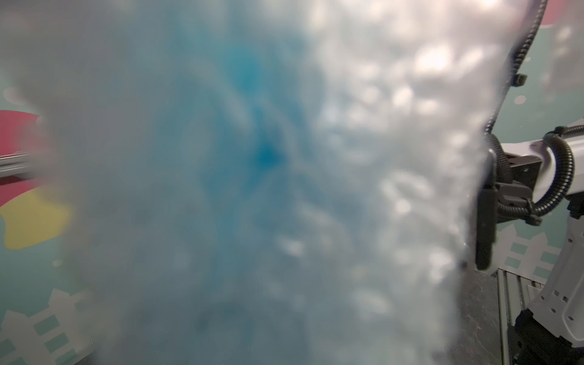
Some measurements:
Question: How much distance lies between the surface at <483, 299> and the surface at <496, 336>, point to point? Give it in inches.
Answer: It comes to 4.0 in.

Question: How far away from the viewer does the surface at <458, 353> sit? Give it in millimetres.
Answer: The surface at <458, 353> sits about 437 mm away.

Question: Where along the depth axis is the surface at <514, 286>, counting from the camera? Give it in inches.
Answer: I'd estimate 22.4 in.

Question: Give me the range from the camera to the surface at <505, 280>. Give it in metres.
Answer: Somewhere near 0.593 m.

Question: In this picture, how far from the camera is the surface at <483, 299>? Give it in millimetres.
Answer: Close to 545 mm.

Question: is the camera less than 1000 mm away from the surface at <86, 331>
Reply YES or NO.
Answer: YES.

